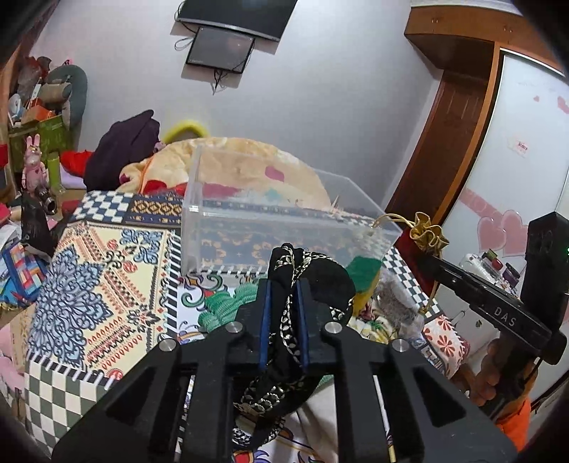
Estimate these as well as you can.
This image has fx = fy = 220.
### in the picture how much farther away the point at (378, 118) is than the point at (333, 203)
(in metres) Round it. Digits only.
1.3

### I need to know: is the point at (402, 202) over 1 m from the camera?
Yes

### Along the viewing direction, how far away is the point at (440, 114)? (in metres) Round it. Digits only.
1.6

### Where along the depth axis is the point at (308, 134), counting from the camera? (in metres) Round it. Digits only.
1.7

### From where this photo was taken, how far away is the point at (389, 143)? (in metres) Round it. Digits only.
1.9

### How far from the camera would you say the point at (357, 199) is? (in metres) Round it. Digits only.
0.3

